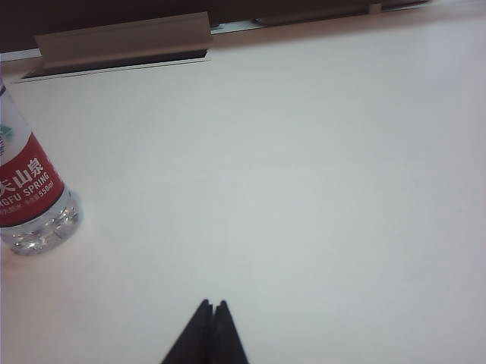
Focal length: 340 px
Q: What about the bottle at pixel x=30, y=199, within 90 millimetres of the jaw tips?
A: No
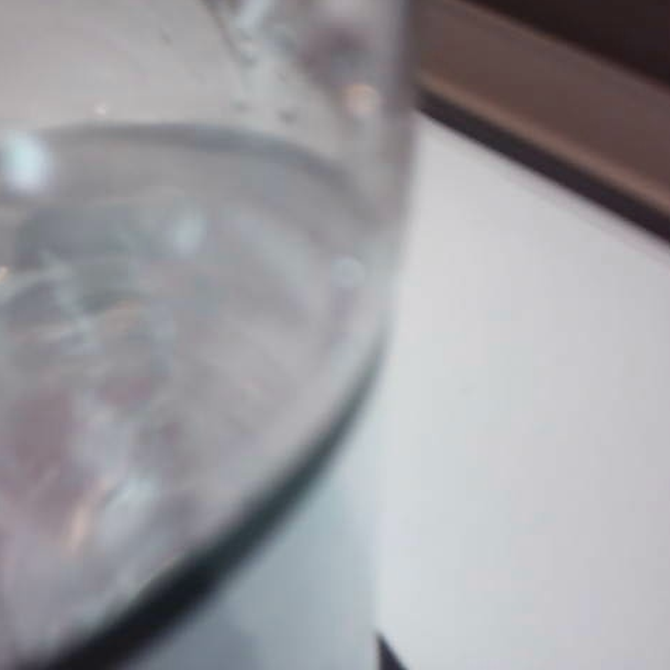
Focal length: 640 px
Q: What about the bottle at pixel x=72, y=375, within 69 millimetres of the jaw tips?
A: No
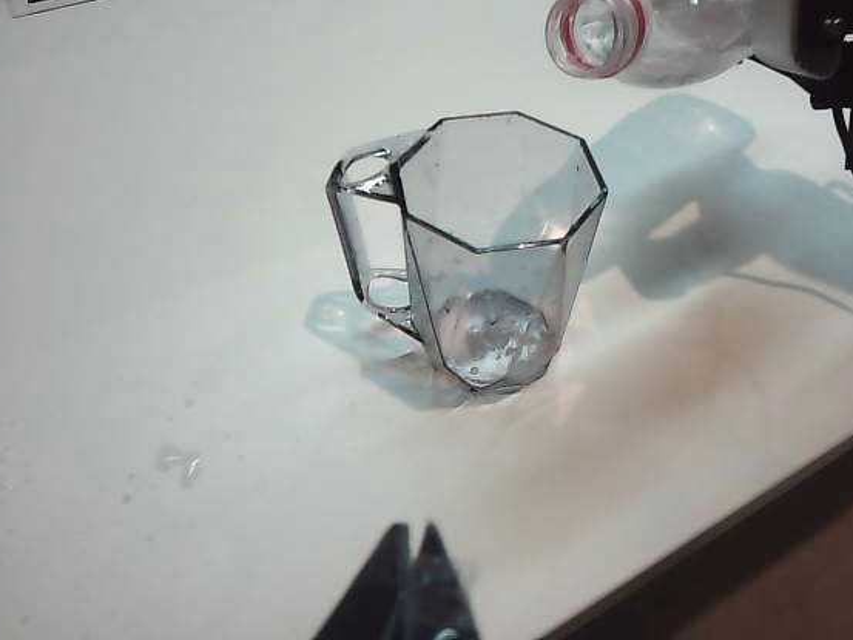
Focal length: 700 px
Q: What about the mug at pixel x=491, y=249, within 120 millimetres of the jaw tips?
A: No
